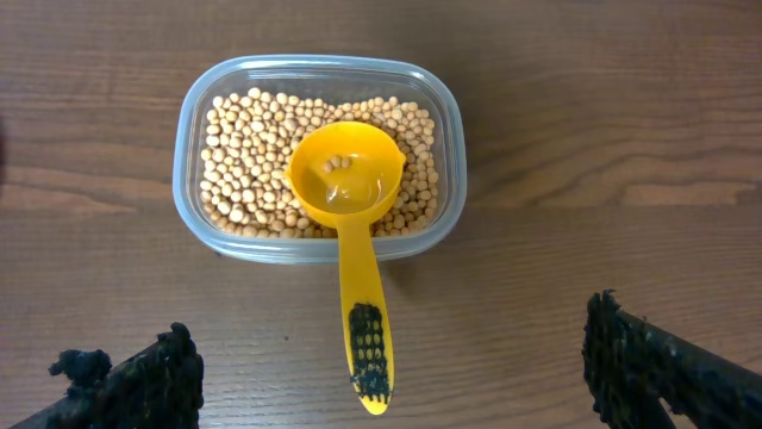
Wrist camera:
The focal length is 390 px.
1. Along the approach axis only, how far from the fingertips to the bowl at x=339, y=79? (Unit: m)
Looks like 0.180 meters.
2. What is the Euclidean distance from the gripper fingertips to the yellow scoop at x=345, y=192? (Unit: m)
About 0.155 meters straight-line.
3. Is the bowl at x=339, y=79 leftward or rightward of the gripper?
Easy: left.
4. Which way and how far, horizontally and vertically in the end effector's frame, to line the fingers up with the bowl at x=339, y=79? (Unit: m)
Shift 0.024 meters to the left and 0.047 meters up.
